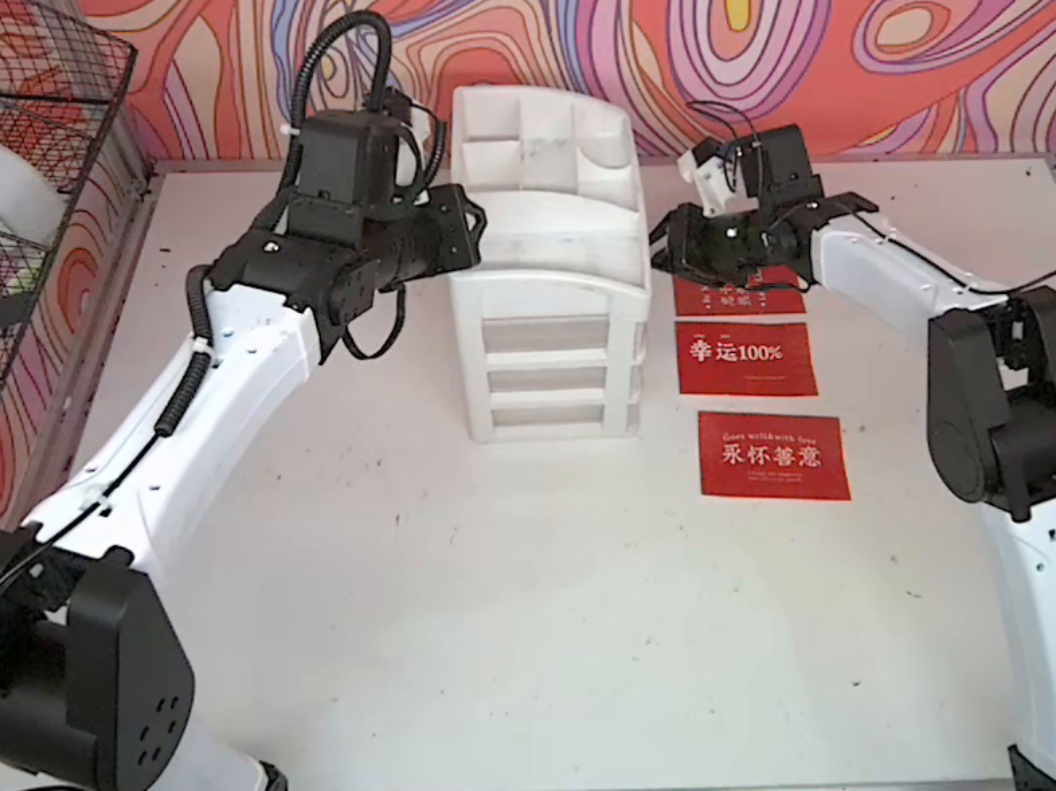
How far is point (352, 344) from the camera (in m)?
0.687
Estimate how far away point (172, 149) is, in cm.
124.8
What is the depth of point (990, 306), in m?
0.655
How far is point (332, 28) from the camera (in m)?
0.623
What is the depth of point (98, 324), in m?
1.127
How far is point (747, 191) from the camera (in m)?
0.912
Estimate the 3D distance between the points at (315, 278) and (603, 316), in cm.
31.2
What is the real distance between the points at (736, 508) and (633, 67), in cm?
52.3
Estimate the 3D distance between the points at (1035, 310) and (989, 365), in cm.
5.0
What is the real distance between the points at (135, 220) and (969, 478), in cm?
100.7
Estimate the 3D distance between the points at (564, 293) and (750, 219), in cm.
22.2
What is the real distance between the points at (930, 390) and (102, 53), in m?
0.741
